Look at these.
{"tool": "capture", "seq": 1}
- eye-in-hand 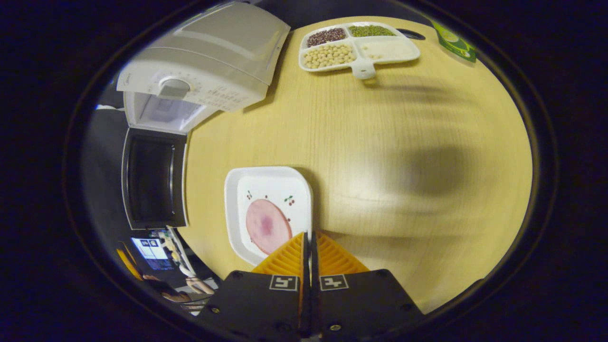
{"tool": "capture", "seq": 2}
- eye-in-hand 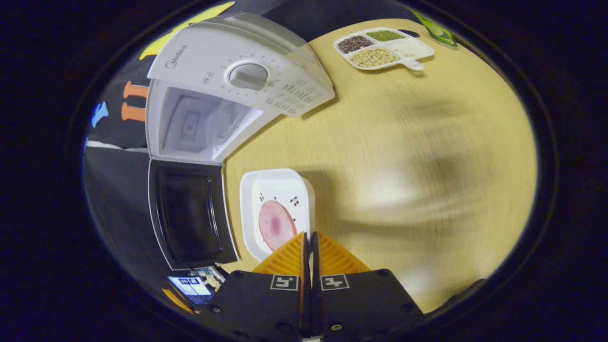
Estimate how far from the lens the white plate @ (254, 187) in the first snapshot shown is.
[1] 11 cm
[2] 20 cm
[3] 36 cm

[2] 20 cm

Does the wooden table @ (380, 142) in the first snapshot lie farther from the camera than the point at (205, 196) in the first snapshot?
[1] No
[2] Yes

[1] No

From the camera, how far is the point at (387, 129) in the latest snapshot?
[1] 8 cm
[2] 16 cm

[2] 16 cm

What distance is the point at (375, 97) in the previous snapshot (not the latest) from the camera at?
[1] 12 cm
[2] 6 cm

[1] 12 cm

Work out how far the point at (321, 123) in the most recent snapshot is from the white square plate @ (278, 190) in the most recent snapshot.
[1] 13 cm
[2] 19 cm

[1] 13 cm

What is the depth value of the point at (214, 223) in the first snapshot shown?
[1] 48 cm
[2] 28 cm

[2] 28 cm

